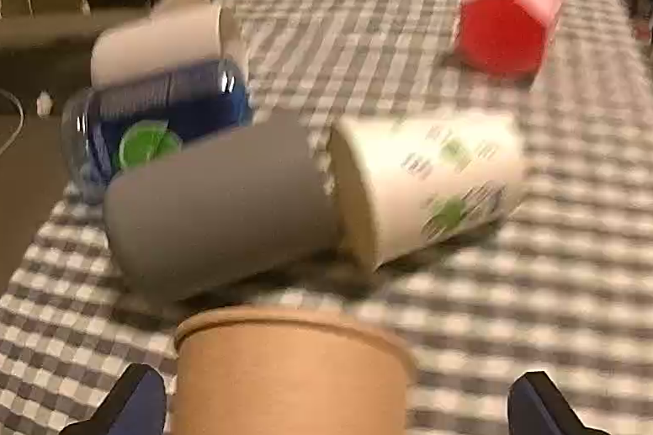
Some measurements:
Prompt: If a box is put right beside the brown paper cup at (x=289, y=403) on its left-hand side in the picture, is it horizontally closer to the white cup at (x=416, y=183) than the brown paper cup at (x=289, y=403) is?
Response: no

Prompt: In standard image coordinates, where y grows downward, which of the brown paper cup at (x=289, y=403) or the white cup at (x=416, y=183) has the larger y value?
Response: the brown paper cup

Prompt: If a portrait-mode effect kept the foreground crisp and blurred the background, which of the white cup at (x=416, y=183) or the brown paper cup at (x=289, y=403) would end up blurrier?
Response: the white cup

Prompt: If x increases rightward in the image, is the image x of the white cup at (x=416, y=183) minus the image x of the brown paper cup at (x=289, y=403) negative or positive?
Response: positive

